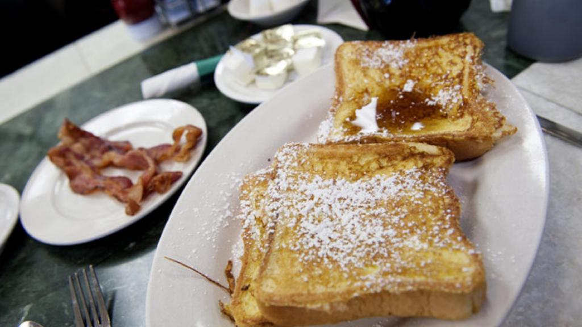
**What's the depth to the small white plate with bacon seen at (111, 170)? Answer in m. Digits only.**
0.424

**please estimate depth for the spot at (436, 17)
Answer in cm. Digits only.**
41.8

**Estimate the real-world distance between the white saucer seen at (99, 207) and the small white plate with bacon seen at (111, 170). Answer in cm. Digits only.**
4.2

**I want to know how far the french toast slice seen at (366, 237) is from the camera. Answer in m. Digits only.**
0.284

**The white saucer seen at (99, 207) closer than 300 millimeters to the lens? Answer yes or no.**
No

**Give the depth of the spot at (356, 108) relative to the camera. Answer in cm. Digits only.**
36.1

